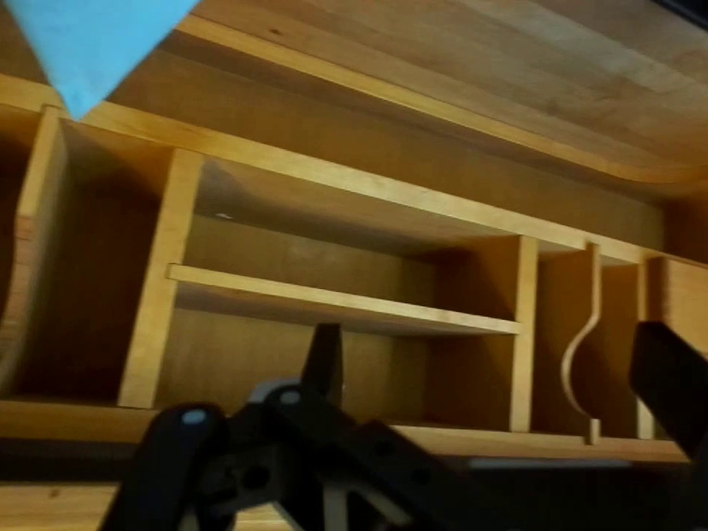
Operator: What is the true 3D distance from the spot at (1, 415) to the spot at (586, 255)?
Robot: About 0.449 m.
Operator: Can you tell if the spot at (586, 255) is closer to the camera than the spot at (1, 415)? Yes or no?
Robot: No.
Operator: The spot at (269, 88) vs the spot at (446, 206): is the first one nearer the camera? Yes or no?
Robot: No.
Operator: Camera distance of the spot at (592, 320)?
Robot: About 0.466 m.
